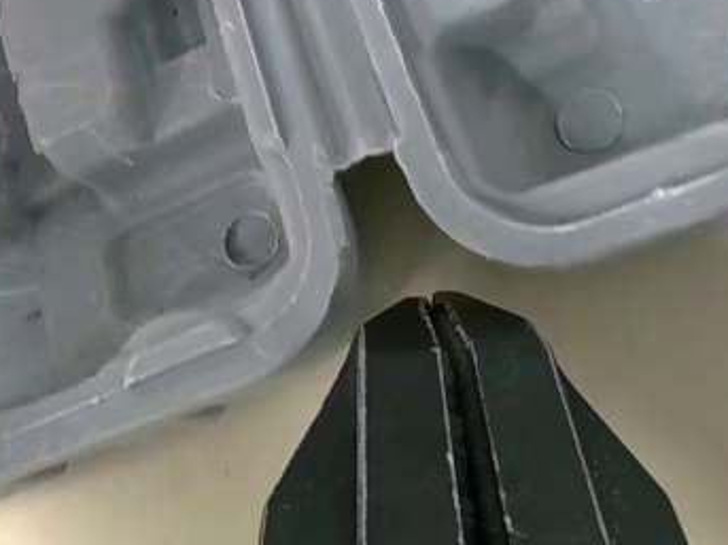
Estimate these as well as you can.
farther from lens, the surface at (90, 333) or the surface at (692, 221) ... the surface at (90, 333)
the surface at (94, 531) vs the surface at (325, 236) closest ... the surface at (325, 236)
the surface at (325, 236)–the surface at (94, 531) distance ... 5.9 centimeters
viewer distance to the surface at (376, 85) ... 9.3 centimeters
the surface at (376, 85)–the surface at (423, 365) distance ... 3.3 centimeters
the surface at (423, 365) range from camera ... 7.9 centimeters
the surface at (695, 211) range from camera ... 8.0 centimeters
